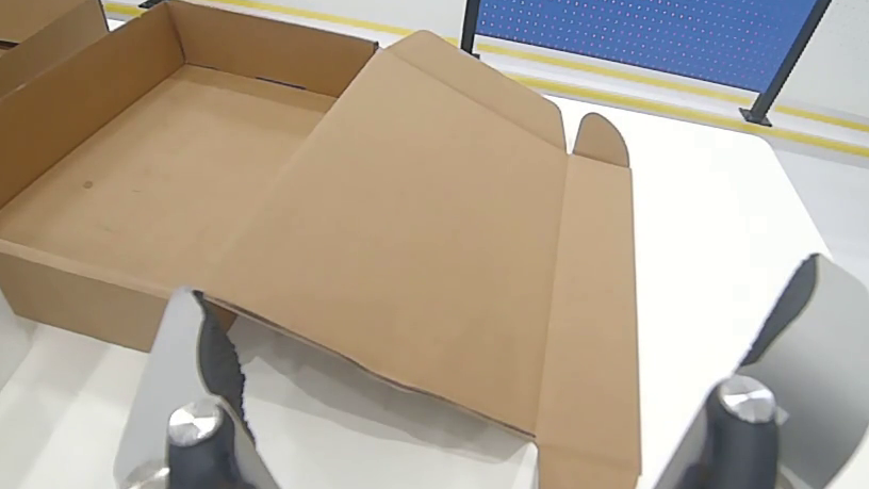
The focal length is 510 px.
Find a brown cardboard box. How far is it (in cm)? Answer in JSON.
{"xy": [398, 204], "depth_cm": 35.1}
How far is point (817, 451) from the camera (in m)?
0.080
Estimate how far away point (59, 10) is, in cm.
47.8
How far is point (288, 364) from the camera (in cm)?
30.9
